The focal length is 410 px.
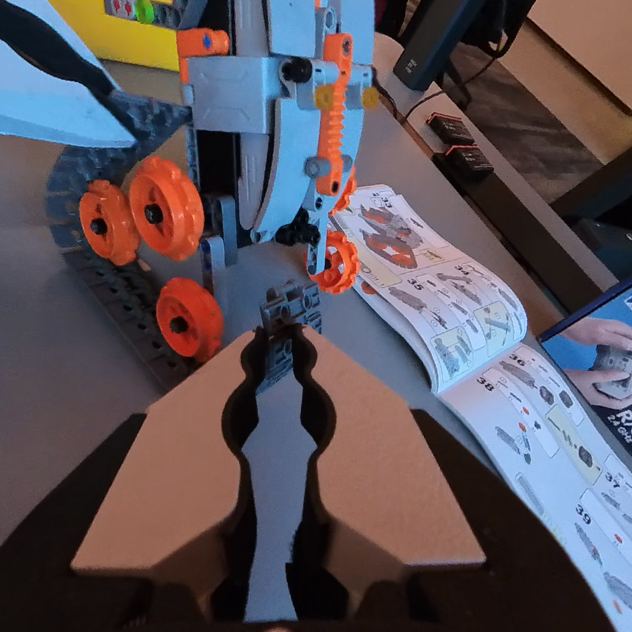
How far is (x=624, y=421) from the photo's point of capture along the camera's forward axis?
33.1cm

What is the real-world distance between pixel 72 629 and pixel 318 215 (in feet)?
0.58

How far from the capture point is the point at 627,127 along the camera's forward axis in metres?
5.24

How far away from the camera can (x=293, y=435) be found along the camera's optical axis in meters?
0.21

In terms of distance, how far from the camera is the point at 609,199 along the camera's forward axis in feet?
4.82

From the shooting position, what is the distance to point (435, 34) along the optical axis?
0.57 m

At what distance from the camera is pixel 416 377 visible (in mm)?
276

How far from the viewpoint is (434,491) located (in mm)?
74

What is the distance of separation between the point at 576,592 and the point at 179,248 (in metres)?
0.16

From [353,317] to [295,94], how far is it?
0.15 m

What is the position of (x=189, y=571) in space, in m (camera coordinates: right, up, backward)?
(-0.020, -0.041, -0.060)

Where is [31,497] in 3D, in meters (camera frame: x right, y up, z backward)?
(-0.107, -0.069, -0.140)

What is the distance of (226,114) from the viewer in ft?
0.54

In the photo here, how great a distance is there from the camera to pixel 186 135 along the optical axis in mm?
182

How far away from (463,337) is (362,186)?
0.17 metres

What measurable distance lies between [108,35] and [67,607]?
378 millimetres

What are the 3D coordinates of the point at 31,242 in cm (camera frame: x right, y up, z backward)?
(-14.6, 3.6, -20.7)
